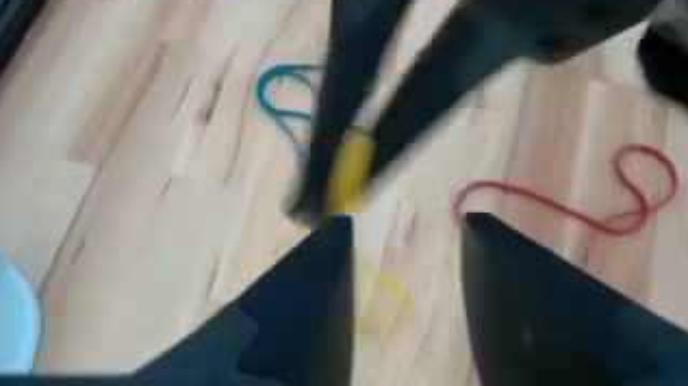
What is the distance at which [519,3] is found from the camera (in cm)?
14.0

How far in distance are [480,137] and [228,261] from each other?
0.504ft

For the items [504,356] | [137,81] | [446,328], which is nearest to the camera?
[504,356]

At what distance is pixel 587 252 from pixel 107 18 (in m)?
0.333

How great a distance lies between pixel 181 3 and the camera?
0.459m

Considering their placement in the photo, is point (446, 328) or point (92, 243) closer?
point (446, 328)

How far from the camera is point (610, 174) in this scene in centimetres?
37.4

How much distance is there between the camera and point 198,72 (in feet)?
1.422

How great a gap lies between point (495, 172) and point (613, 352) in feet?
1.062

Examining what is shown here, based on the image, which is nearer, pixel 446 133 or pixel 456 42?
pixel 456 42

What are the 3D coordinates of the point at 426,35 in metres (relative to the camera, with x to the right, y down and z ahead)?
(0.051, -0.097, 0.425)

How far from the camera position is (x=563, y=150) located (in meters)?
0.383

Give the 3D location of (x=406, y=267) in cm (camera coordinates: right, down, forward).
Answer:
(3.2, 3.8, 36.7)

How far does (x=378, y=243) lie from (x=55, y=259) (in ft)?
0.586

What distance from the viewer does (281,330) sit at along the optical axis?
0.070 meters

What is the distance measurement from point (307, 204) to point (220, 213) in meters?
0.253

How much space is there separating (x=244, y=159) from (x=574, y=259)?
18.7cm

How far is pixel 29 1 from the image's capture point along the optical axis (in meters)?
0.464

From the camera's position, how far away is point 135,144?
418mm

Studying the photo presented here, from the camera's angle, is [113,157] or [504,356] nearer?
[504,356]

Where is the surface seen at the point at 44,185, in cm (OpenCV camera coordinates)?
(-17.5, -0.5, 41.4)

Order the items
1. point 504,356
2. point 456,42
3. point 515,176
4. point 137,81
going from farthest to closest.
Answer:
point 137,81
point 515,176
point 456,42
point 504,356

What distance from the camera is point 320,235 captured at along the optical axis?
98mm
